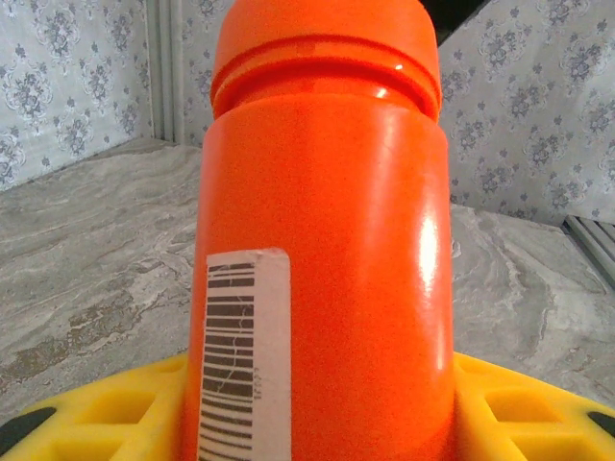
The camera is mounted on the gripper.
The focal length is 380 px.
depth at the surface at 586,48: 20.8 in
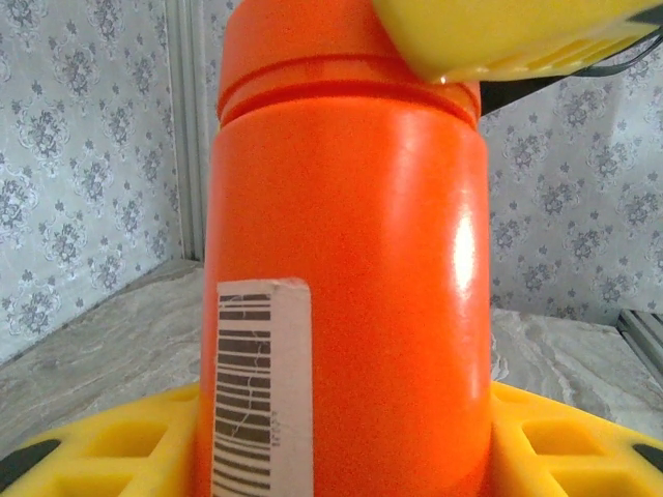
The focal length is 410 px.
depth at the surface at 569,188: 23.6 in
